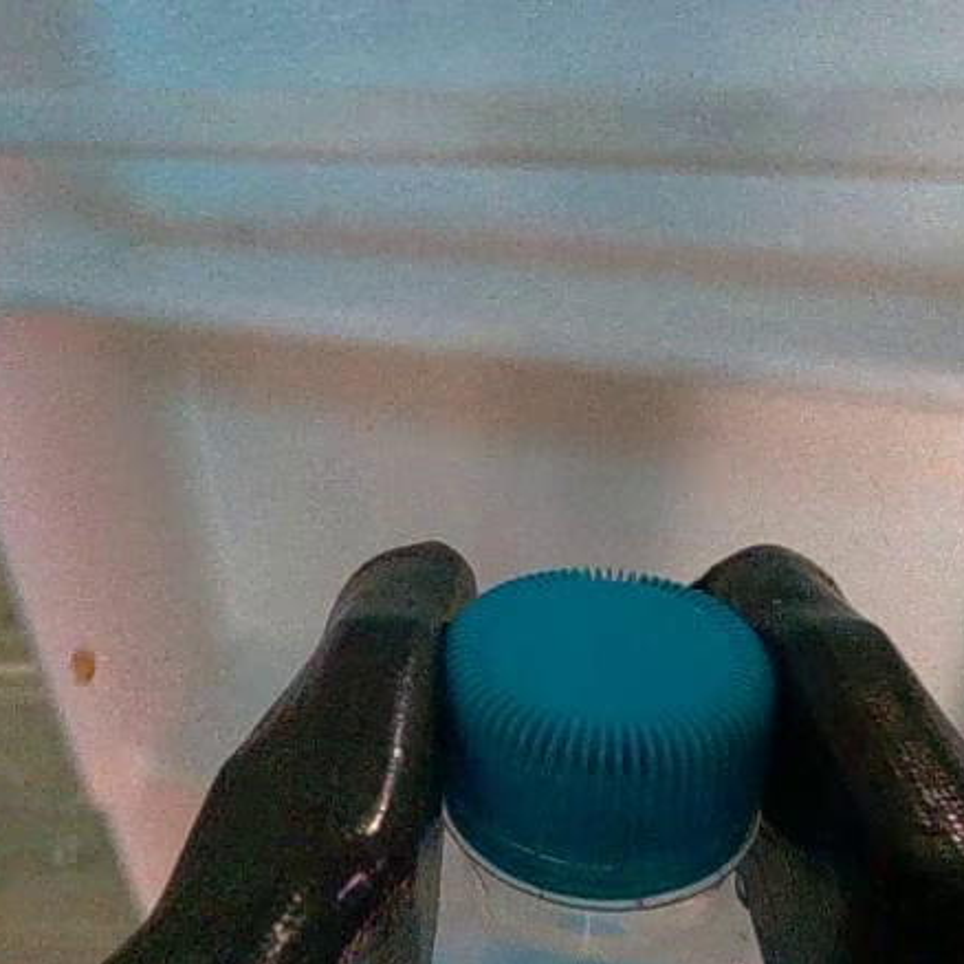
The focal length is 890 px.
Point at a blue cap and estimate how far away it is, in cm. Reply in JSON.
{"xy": [608, 716], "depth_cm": 6.9}
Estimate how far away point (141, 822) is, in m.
0.373
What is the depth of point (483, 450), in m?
0.284
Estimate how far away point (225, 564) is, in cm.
36.1
